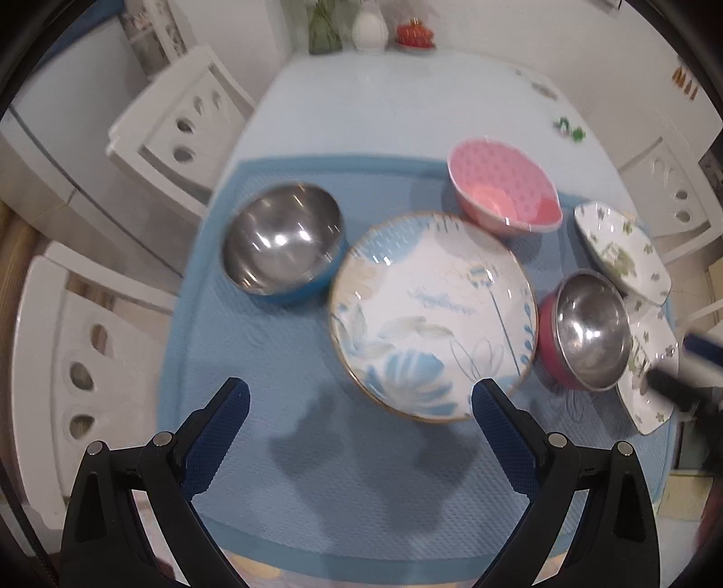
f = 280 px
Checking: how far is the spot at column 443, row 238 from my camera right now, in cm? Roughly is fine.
Roughly 28 cm.
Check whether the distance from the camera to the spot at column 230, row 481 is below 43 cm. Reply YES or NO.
YES.
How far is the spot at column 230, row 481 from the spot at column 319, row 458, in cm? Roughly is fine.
Roughly 11 cm.
